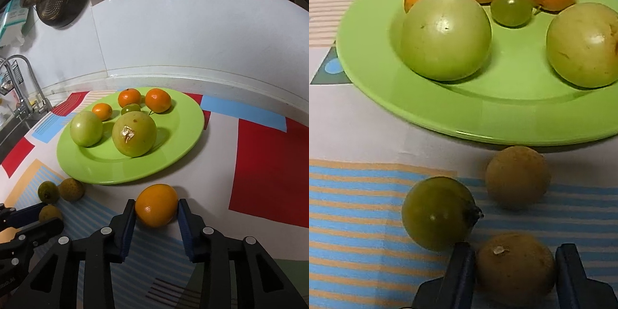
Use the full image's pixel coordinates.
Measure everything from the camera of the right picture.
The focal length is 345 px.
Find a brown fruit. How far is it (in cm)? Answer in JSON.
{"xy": [516, 276], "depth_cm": 10.5}
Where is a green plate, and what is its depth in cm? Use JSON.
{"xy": [575, 121], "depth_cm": 16.8}
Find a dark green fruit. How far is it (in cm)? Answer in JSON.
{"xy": [436, 214], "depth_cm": 11.8}
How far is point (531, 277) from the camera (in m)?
0.105
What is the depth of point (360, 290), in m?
0.117
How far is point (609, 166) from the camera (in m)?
0.173
